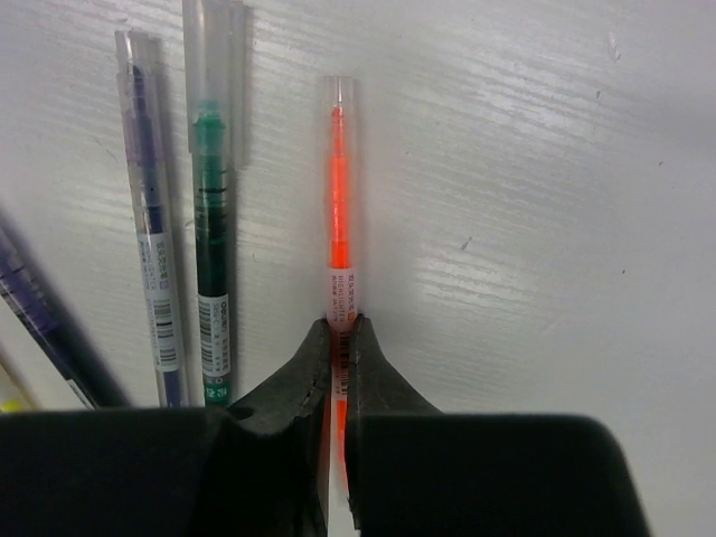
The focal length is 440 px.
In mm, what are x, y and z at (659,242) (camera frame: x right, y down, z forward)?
(96, -10, 140)

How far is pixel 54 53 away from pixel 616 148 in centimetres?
15.8

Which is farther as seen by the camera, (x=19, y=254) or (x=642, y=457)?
(x=642, y=457)

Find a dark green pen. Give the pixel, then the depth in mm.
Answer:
(212,224), 129 mm

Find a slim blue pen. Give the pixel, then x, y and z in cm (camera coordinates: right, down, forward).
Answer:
(149, 224), at (-6.3, -1.4, 13.1)

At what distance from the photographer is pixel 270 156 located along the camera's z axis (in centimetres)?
12.7

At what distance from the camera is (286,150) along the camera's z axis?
12.6 cm

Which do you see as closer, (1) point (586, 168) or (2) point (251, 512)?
(2) point (251, 512)

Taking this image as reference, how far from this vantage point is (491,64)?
11.9 cm

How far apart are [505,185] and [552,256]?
2.9 centimetres

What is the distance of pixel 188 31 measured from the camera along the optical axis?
0.374 ft

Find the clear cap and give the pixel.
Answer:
(339,95)

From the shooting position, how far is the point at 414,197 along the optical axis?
0.434ft

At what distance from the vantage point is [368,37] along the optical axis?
0.380ft

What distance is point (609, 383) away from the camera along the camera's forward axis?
0.526 ft

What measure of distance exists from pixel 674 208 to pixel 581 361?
59 millimetres

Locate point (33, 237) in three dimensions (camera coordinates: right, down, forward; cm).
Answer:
(-10.0, -1.0, 13.4)

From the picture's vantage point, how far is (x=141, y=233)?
0.432 ft

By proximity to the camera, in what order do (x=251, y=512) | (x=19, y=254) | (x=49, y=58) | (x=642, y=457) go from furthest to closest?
(x=642, y=457), (x=19, y=254), (x=49, y=58), (x=251, y=512)

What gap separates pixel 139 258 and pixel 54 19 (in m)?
0.07
